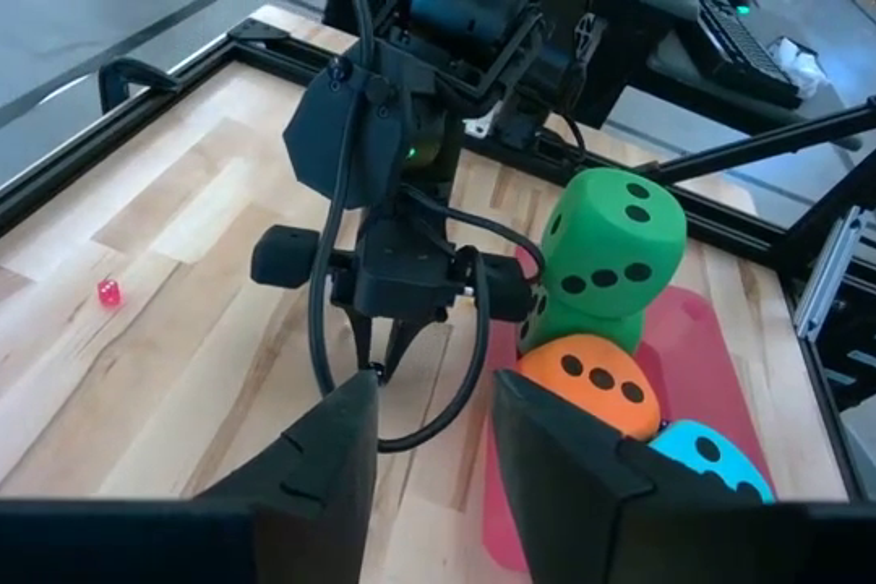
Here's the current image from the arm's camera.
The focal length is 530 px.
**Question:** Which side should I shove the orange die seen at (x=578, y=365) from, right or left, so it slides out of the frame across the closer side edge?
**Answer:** left

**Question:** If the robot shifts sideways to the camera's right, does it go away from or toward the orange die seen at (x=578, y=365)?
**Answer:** toward

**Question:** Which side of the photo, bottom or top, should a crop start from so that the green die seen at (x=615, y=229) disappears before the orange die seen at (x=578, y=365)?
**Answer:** top

